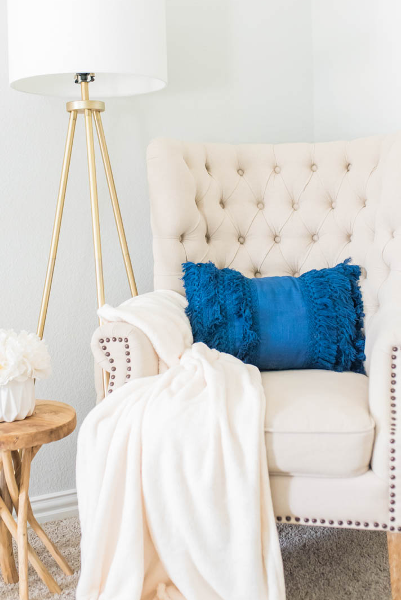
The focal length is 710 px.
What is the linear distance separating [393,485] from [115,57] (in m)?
1.22

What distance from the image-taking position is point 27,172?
2148 mm

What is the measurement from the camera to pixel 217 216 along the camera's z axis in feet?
7.12

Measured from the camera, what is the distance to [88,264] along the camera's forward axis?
2.25 metres

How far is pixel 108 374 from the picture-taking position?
1.66m

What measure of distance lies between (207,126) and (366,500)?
4.67 ft

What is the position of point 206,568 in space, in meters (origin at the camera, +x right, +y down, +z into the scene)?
(0.01, 0.55, 1.48)

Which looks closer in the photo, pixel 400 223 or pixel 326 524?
pixel 326 524

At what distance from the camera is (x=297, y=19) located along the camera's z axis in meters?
2.56

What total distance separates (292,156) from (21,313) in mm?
973

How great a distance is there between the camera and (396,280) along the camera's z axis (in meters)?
1.92

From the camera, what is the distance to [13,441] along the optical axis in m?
1.61

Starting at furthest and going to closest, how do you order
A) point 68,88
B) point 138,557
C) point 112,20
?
point 68,88 → point 112,20 → point 138,557

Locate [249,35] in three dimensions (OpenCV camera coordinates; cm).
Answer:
(18, -94, 248)

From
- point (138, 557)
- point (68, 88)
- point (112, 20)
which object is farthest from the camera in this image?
point (68, 88)

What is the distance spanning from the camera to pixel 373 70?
232 cm

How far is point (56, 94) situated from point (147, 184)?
416 mm

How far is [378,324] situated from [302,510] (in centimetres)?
49

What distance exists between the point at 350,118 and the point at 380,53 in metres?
0.25

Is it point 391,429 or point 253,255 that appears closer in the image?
point 391,429

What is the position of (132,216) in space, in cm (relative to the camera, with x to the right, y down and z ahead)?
(-23, -28, 233)

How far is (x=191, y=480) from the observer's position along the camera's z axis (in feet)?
4.83

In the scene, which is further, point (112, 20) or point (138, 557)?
point (112, 20)
